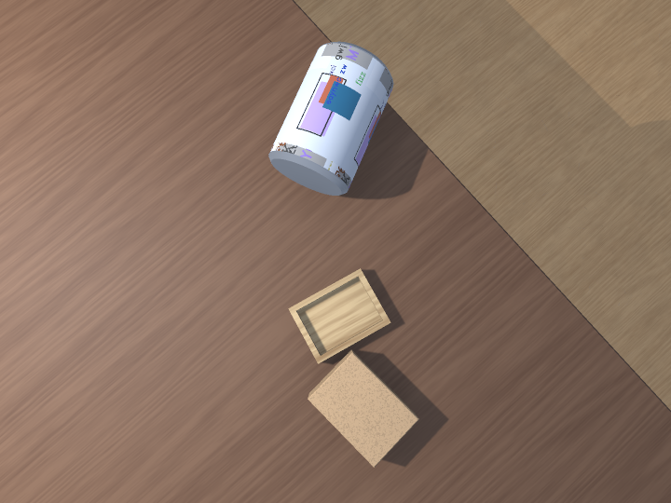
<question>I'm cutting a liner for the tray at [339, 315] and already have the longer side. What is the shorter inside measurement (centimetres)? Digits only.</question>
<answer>4</answer>
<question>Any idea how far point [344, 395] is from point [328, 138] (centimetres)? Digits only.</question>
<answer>21</answer>
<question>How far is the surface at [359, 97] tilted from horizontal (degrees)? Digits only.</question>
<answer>29</answer>
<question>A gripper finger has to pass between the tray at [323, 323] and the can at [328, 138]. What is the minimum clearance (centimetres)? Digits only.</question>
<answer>7</answer>
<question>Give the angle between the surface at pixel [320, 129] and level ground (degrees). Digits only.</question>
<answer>1</answer>
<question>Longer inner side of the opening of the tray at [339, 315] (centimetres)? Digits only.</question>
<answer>6</answer>
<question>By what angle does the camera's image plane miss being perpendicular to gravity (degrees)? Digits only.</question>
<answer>7</answer>
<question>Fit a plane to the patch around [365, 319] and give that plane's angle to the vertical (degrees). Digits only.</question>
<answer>90</answer>
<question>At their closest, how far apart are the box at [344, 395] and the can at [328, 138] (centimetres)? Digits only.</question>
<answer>14</answer>
